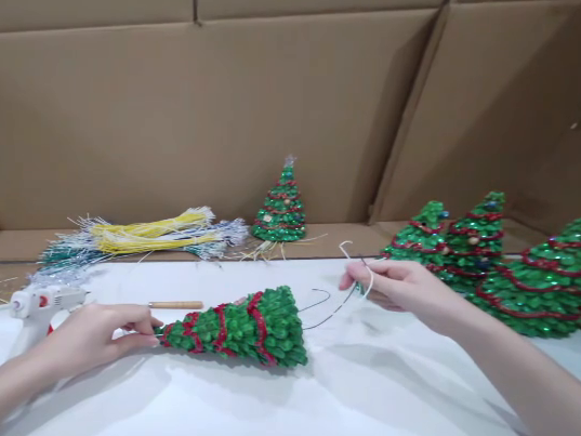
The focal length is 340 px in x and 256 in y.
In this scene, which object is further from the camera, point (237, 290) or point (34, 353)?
point (237, 290)

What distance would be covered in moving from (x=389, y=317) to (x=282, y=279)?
0.15 metres

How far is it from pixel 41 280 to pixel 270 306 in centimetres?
37.3

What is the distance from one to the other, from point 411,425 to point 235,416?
0.15 metres

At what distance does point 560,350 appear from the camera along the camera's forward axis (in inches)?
17.40

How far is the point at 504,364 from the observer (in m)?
0.30

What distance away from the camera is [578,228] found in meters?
0.43

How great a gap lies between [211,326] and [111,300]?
0.19 m

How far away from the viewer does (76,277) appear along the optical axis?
0.45m

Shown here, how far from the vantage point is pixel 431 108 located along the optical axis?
27.38 inches

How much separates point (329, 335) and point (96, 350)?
259mm

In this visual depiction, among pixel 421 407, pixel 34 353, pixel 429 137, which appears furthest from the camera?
pixel 429 137

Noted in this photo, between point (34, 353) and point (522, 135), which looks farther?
point (522, 135)

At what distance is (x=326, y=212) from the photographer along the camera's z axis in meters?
0.78

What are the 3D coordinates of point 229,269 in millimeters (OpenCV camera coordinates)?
(-95, 107, 531)

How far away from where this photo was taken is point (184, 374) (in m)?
0.30

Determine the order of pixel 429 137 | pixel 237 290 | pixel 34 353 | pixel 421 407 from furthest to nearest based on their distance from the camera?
pixel 429 137 > pixel 237 290 > pixel 421 407 > pixel 34 353

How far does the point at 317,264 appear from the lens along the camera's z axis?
574mm

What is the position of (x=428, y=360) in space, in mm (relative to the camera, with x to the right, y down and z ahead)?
(138, 197, 386)

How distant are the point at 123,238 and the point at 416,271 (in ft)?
1.38

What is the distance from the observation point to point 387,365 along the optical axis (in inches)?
14.48

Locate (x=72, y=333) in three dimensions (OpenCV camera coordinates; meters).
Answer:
(-0.184, 0.131, 0.241)
